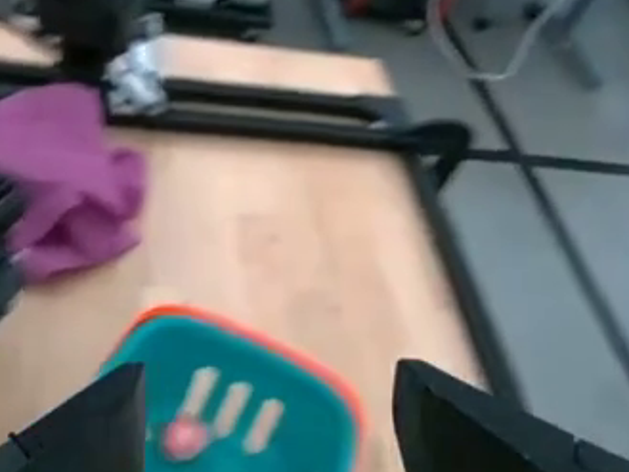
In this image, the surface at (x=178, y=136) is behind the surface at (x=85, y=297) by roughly 0.17 m.
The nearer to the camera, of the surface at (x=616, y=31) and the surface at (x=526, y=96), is the surface at (x=526, y=96).
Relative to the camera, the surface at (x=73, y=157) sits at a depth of 0.50 m.
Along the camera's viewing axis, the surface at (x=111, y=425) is 0.08 m out.
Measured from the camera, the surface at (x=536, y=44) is 3.16 m away.
